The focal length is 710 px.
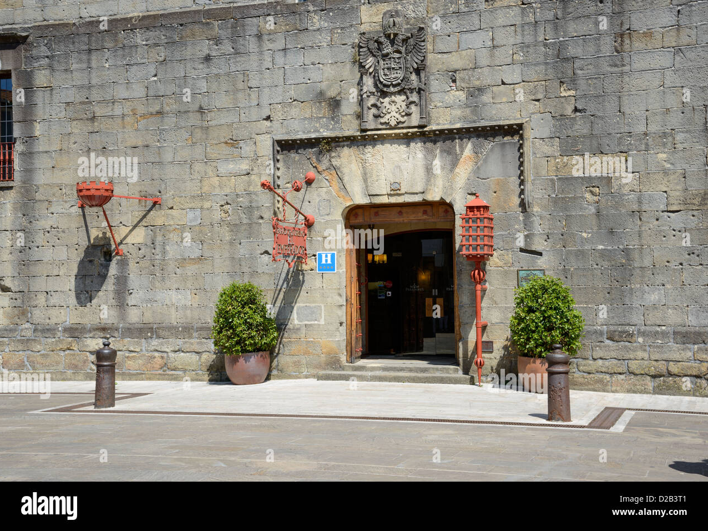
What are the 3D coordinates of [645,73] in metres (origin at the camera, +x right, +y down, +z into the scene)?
(4.41, -2.91, 10.78)

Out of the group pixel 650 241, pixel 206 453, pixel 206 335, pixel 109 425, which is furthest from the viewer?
pixel 206 335

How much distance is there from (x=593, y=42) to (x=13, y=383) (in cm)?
1145

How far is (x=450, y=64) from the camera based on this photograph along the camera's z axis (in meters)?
11.7

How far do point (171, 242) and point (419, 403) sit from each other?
579 cm

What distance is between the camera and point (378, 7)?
1202 cm

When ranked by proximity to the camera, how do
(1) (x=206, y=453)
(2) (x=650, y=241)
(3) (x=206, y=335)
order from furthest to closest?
(3) (x=206, y=335) > (2) (x=650, y=241) > (1) (x=206, y=453)

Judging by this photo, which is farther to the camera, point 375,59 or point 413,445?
point 375,59

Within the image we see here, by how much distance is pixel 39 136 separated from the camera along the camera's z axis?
44.0 feet

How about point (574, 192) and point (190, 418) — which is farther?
point (574, 192)

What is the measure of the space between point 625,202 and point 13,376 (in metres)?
11.1

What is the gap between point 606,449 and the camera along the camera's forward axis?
6.37 meters

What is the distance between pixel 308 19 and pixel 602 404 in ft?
26.0

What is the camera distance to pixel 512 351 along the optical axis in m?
11.3

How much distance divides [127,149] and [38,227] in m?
2.24

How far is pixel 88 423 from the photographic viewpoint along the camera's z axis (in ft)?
26.4

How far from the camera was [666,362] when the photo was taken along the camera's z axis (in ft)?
34.4

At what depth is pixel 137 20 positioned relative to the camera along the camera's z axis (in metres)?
13.1

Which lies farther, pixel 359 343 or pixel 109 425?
pixel 359 343

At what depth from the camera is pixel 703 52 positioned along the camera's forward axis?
1052cm

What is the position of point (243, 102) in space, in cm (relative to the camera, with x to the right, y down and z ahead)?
(-195, -289, 1260)

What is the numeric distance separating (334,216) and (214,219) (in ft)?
7.10

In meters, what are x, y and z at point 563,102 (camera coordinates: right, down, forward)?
(3.28, -2.55, 11.16)
